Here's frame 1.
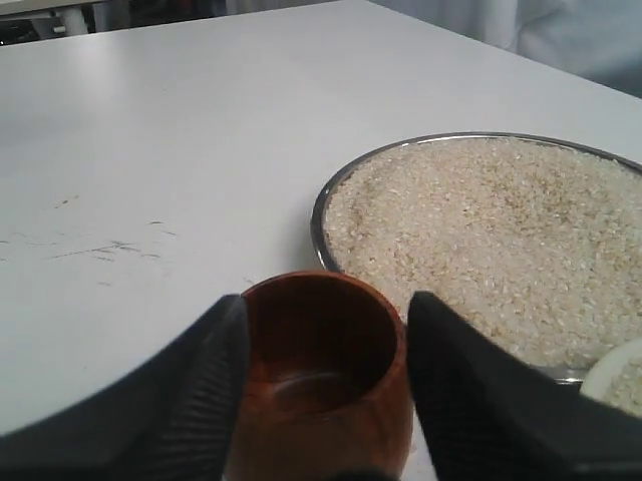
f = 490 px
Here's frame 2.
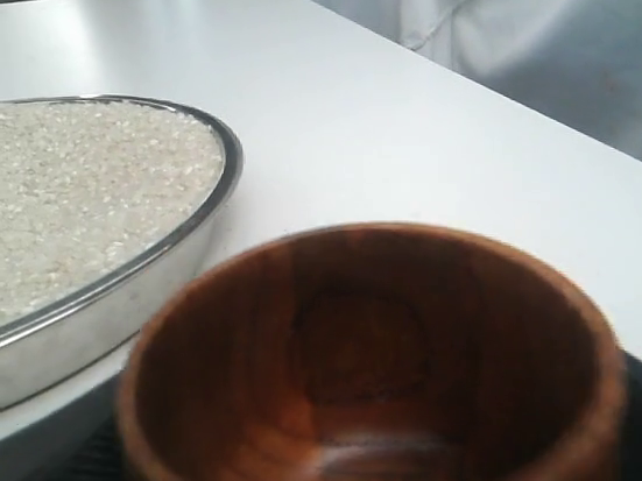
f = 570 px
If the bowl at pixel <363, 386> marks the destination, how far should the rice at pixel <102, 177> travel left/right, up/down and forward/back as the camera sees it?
right 10.9 cm, then down 6.1 cm, then back 10.8 cm
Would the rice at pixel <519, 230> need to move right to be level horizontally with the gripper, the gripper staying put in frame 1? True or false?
false
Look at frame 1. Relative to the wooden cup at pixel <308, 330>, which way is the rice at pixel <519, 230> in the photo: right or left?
right
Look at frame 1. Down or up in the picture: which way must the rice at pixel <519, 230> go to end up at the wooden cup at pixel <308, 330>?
down
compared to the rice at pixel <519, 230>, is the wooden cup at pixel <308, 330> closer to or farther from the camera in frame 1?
closer
